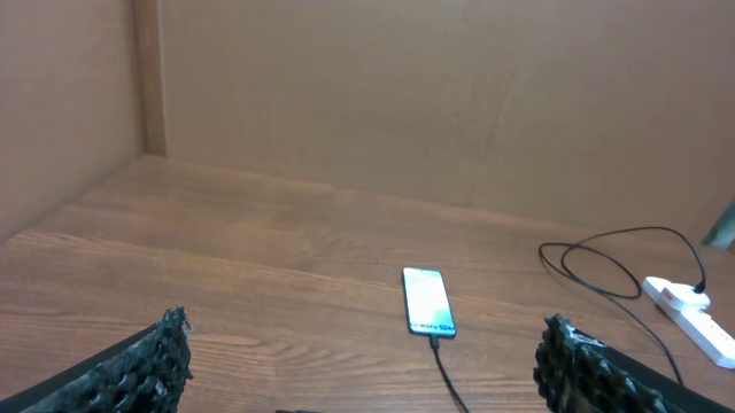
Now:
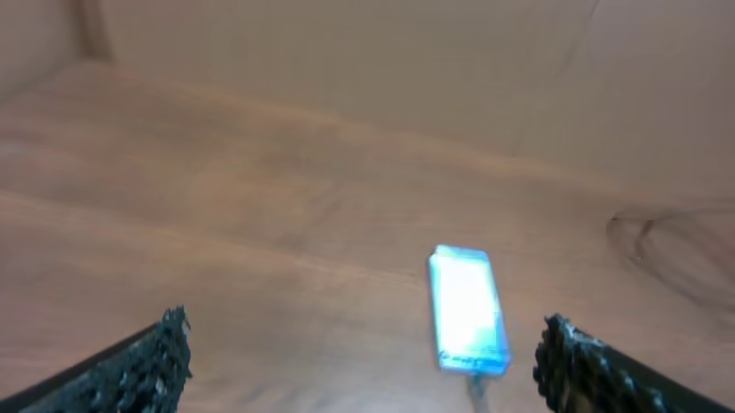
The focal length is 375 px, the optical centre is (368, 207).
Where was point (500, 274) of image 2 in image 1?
[454, 281]
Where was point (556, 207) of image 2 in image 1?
[499, 238]
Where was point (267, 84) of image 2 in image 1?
[279, 164]
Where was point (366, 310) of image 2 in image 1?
[359, 302]
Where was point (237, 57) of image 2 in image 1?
[257, 146]
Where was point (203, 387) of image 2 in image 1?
[257, 343]
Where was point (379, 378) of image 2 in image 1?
[370, 339]
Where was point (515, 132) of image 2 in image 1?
[465, 188]
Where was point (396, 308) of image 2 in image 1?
[380, 301]
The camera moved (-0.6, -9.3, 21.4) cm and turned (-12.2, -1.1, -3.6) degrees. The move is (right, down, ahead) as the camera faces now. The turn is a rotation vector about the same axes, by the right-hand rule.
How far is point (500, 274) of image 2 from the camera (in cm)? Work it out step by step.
Match in image 1: (454, 281)
Lens distortion: small
With the camera's turn undone = (454, 281) rotated by (12.2, 1.1, 3.6) degrees = (458, 206)
Disparity in y = 206 − 274 = -68 px
Pixels from centre = 206 − 207 = -1 px
Depth = (focal length × move down − pixels from centre × move ahead) / disparity = (375 × (-9.3) − (-1) × 21.4) / (-68) = (-3487.5 − (-21.4)) / (-68) = -3466.1 / (-68) = 51.0 cm
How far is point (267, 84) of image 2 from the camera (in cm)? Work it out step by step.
Match in image 1: (279, 164)
Lens distortion: small
With the camera's turn undone = (279, 164) rotated by (12.2, 1.1, 3.6) degrees = (288, 75)
Disparity in x = 288 − 267 = 21 px
Pixels from centre = 288 − 368 = -80 px
Depth = (focal length × move right − pixels from centre × move ahead) / disparity = (375 × (-0.6) − (-80) × 21.4) / 21 = (-225 − (-1712)) / 21 = 1487 / 21 = 70.8 cm
